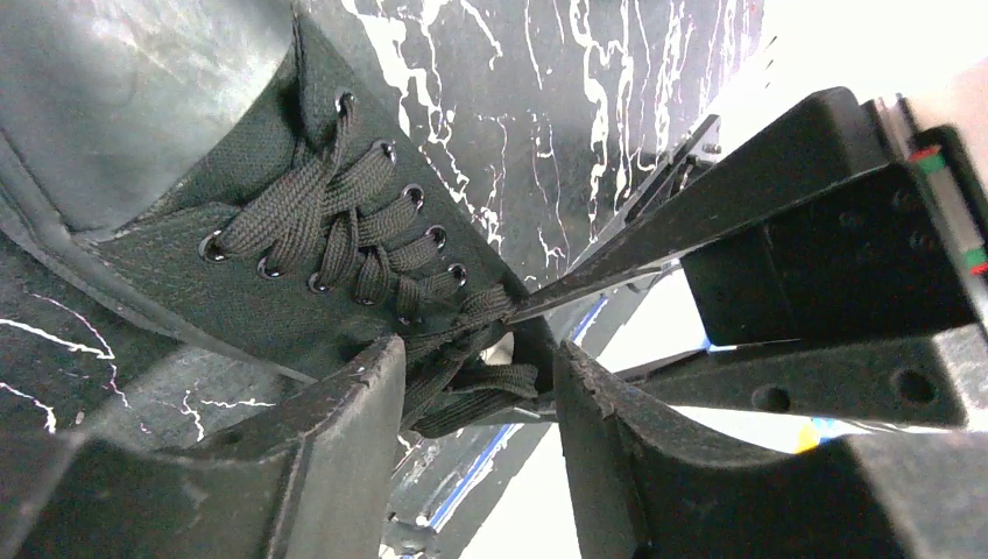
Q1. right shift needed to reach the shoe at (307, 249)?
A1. Nope

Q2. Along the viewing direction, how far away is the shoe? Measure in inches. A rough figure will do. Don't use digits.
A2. Five inches

